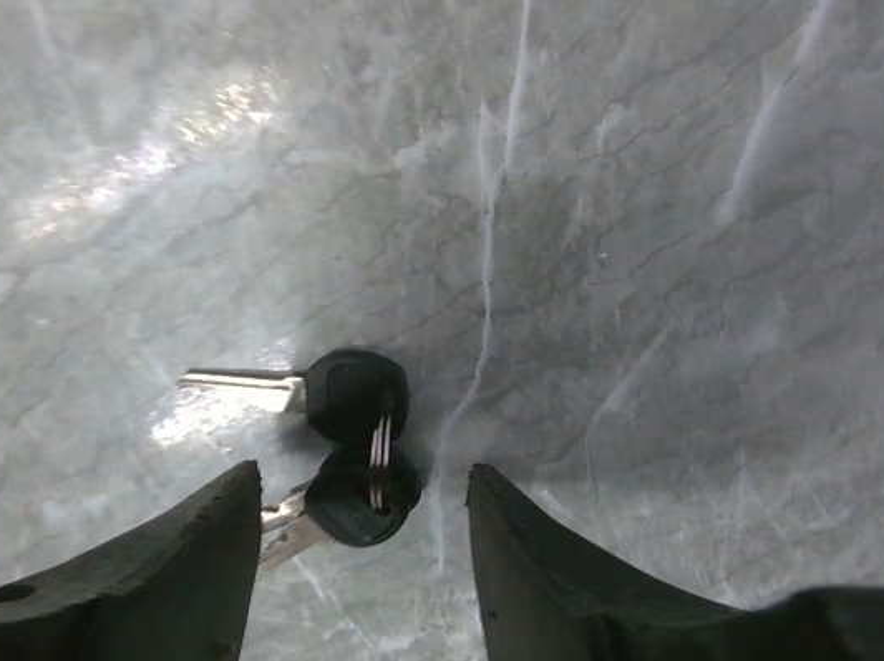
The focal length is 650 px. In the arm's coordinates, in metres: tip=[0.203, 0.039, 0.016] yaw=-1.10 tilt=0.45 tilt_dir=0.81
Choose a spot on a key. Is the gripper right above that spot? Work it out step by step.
Key: pixel (329, 509)
Spot straight below the gripper: (364, 475)
Gap right in the picture ≈ -0.008 m
Gap up in the picture ≈ -0.009 m
Picture right, in the arm's axes = (cos(yaw), sin(yaw)) = (cos(-1.10), sin(-1.10)) = (0.454, -0.891)
Picture up, in the arm's axes = (-sin(yaw), cos(yaw)) = (0.891, 0.454)
Move = gap right × picture right + gap up × picture up = -0.008 × (0.454, -0.891) + (-0.009) × (0.891, 0.454) = (-0.012, 0.003) m
New position = tip + move = (0.203, 0.039) + (-0.012, 0.003) = (0.191, 0.042) m
Distance to move = √((-0.012)² + 0.003²) = 0.012 m
Lined up (within 0.02 m)? 0.012 < 0.02, so yes
